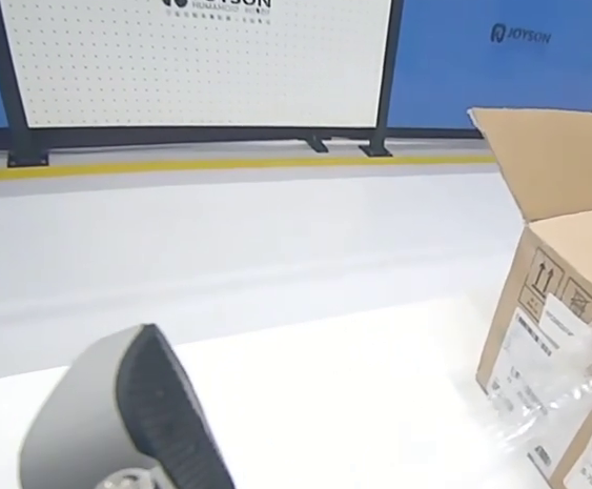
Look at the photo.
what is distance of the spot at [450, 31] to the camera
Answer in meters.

2.532 m

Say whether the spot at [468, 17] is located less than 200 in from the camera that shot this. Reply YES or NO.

YES

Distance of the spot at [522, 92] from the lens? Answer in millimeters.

2798 mm

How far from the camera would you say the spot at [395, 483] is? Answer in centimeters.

34.0 cm

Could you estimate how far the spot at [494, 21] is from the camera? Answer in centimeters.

255.7 cm

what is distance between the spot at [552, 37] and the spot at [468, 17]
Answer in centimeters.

55.7 cm

